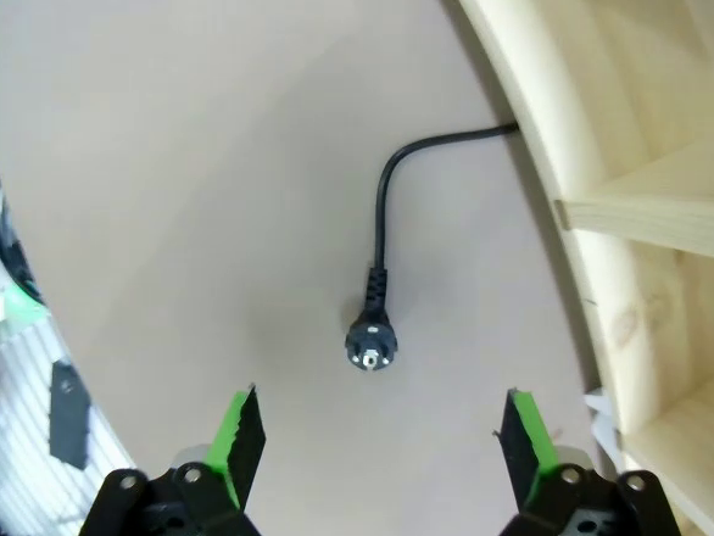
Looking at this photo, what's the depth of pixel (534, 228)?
roughly 12.5 in
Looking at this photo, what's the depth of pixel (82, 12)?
roughly 11.0 in
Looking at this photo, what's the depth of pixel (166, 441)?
roughly 13.1 in
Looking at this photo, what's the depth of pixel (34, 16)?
roughly 10.8 in
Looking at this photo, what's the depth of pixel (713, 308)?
roughly 10.2 in
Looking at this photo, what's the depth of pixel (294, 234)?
roughly 12.4 in
